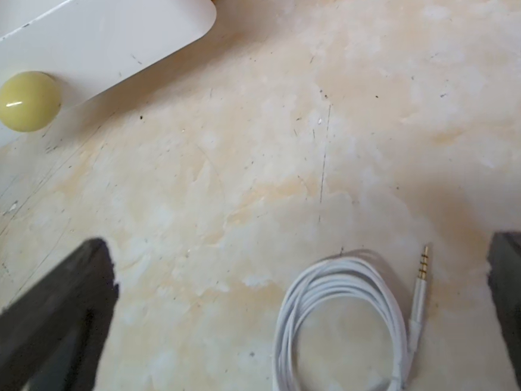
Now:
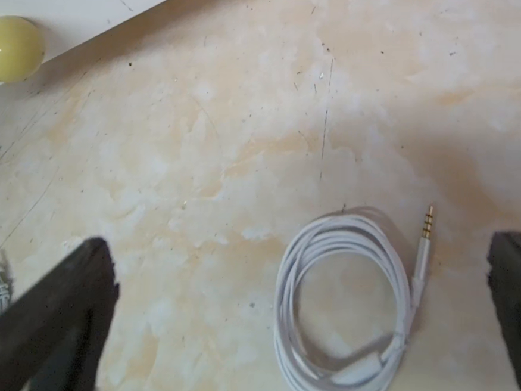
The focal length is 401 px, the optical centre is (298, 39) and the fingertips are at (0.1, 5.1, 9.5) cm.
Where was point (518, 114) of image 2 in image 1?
[508, 151]
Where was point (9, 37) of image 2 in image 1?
[30, 91]
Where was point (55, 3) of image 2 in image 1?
[72, 59]
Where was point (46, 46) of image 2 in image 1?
[62, 99]
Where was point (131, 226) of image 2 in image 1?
[136, 276]
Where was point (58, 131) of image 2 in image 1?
[71, 184]
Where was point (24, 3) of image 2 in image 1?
[45, 60]
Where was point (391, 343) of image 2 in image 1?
[388, 388]
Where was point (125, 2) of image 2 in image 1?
[135, 56]
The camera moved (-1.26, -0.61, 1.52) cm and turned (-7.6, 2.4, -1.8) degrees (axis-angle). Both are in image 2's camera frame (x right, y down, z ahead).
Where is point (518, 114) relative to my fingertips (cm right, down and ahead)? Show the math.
Same point in image 1: (508, 151)
Lens distortion: small
Corrected for the turn = (508, 151) rotated by (7.6, -2.4, 1.8) degrees = (479, 100)
Shift in x = 479 - 518 = -39 px
Pixels from centre = 479 - 298 = 181 px
Depth = (focal length * move right - pixels from centre * move ahead) / shift = (401 * (-1.26) - 181 * 1.52) / (-39) = (-505.26 - 275.12) / (-39) = -780.38 / (-39) = 20.0 cm
Right of the camera ≈ 10.9 cm
Down from the camera ≈ 3.5 cm
Offset = (right, down, depth) - fingertips = (10.9, 3.5, 20.0) - (0.1, 5.1, 9.5) = (10.8, -1.6, 10.5) cm
Between the fingers? no
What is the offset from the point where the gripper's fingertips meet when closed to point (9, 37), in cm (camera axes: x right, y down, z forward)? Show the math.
Same point in image 1: (30, 91)
Lens distortion: small
Corrected for the turn = (30, 91) rotated by (7.6, -2.4, 1.8) degrees = (6, 29)
Shift in y = 29 - 37 = -8 px, too small to triangulate
Estimated depth ≈ 18.2 cm
Right of the camera = (x - centre x) * depth / focal length = (9 - 298) * 18.2 / 401 = -13.1 cm
Down from the camera = (y - centre y) * depth / focal length = (37 - 39) * 18.2 / 401 = -0.1 cm
Offset = (right, down, depth) - fingertips = (-13.1, -0.1, 18.2) - (0.1, 5.1, 9.5) = (-13.2, -5.2, 8.7) cm
Between the fingers? no
